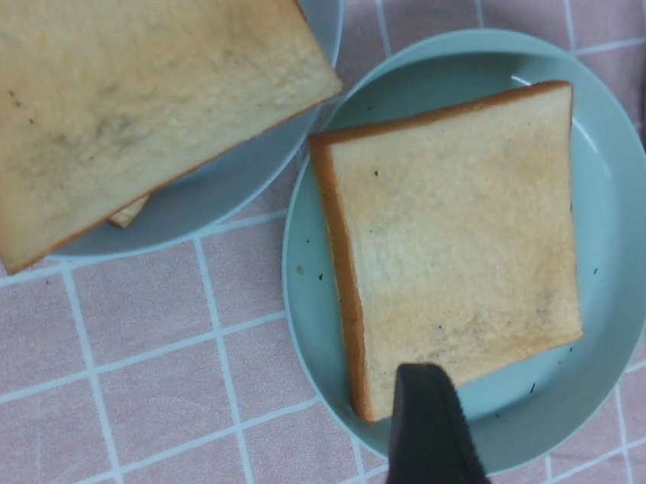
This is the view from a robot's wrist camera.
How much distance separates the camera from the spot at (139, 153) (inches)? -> ~7.7 inches
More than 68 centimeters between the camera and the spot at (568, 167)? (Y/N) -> N
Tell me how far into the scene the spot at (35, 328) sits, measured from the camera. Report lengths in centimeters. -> ~23.7 centimeters
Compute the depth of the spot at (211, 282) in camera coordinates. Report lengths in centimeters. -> ~26.4 centimeters
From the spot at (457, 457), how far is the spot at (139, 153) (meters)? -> ~0.142 meters
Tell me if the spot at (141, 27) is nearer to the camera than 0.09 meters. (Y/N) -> N
